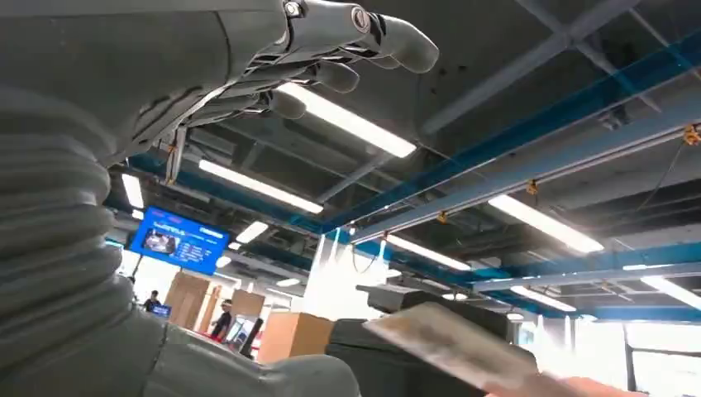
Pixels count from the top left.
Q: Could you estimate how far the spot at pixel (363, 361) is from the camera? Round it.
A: roughly 0.46 m
